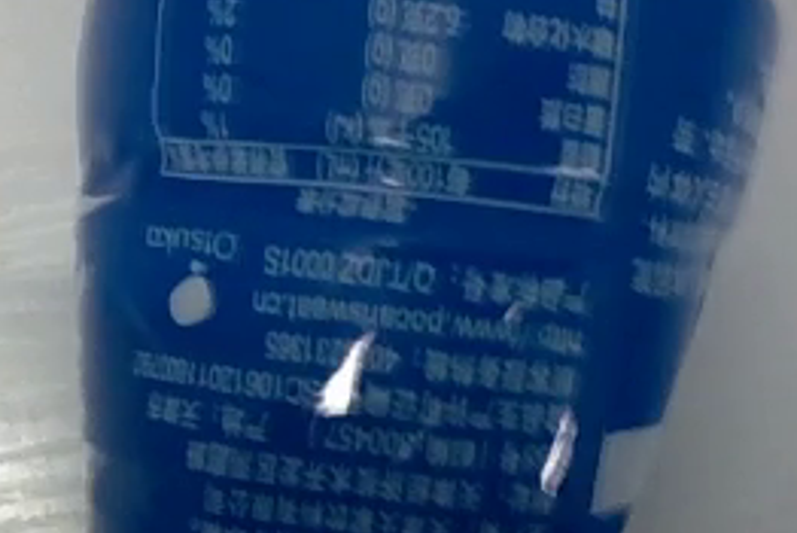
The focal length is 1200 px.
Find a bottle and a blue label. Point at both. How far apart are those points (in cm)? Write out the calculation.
Bottle: pixel (430, 22), depth ≈ 8.3 cm
Blue label: pixel (424, 95), depth ≈ 8.3 cm
Offset in the image plane ≈ 0.5 cm
Depth offset = 8.3 - 8.3 = 0.0 cm
Straight-line distance = sqrt(offset in the image plane^2 + depth offset^2) = sqrt(0.5^2 + 0.0^2) = 0.5 cm
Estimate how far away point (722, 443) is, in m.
0.158
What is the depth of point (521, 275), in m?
0.087
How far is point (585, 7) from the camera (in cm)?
8.5
